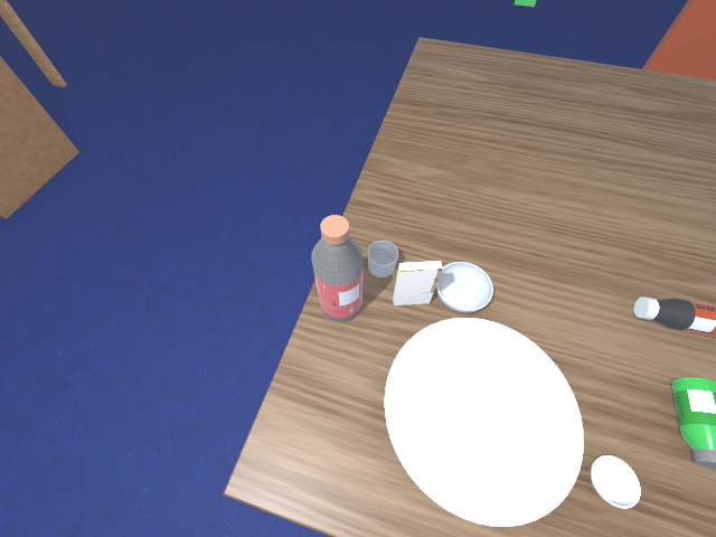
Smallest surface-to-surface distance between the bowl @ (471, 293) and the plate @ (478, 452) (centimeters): 0.9 cm
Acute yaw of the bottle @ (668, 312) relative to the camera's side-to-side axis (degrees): 13 degrees
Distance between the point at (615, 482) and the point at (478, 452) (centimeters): 15.4 cm
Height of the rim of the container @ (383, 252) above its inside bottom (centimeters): 3.4 cm
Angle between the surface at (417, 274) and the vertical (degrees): 2 degrees
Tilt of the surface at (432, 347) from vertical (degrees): 67 degrees
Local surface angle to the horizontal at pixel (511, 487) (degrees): 23 degrees
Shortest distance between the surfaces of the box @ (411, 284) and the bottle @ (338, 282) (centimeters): 4.6 cm
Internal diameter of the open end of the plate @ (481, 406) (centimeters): 22.8 cm
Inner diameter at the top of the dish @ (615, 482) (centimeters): 4.6 cm
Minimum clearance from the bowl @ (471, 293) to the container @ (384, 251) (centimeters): 6.3 cm
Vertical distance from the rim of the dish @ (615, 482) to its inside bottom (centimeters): 0.9 cm
